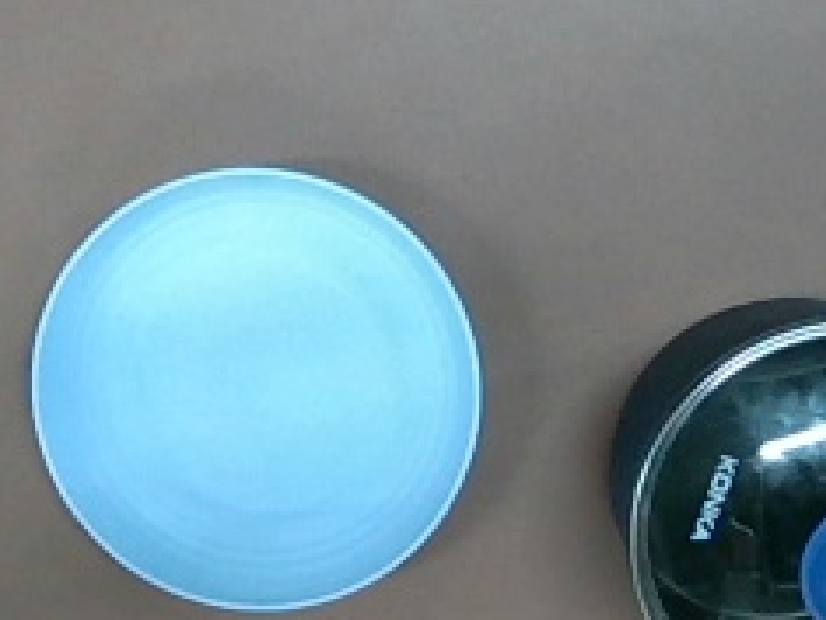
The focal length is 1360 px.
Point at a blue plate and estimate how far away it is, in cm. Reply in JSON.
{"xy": [257, 348], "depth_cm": 61.6}
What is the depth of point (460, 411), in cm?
61.1
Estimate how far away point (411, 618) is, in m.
0.640
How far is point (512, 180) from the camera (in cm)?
60.0
